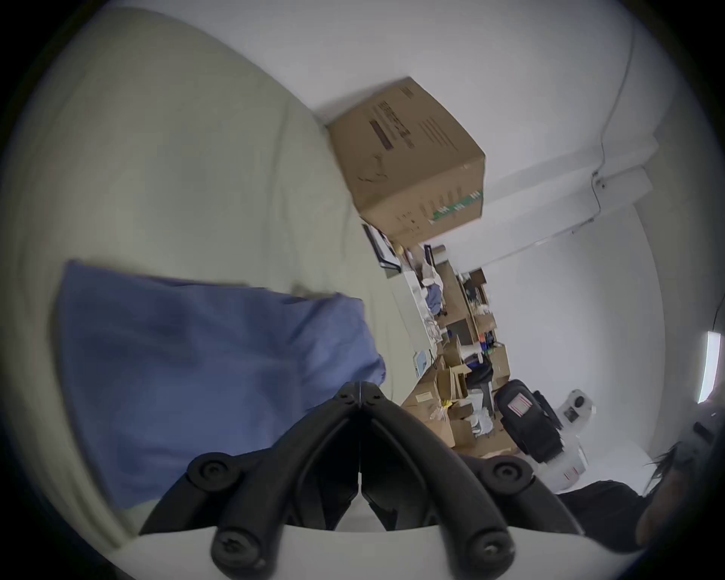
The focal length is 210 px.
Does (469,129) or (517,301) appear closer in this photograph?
(469,129)

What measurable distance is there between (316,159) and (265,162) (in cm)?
28.8

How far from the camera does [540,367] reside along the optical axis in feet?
7.704

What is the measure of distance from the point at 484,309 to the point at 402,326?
2314 mm

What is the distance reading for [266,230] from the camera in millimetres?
289

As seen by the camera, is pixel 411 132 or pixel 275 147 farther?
pixel 411 132

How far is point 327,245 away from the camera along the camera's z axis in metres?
0.441

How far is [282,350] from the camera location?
221mm

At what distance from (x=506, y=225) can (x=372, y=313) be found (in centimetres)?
309.8

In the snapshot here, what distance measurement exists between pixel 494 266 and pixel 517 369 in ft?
5.237

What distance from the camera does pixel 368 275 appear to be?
591 mm

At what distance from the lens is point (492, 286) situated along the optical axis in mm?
2756

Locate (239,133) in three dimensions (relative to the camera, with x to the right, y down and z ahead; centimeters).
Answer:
(-22.9, -29.2, 28.3)

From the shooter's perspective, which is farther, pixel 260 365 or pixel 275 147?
pixel 275 147

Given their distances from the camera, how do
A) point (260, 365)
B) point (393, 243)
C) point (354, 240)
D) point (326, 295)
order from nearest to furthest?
1. point (260, 365)
2. point (326, 295)
3. point (354, 240)
4. point (393, 243)

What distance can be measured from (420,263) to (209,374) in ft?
3.935

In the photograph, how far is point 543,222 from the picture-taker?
2.366 metres

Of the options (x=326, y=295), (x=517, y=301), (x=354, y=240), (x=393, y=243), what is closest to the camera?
(x=326, y=295)

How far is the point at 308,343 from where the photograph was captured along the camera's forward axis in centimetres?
24.8

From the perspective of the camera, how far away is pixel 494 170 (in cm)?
155.6

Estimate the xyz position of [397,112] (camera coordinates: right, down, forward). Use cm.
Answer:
(14.8, -75.6, 69.4)

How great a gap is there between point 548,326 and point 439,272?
229.2 centimetres

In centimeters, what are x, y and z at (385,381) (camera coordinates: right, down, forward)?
(5.1, 20.0, 44.6)
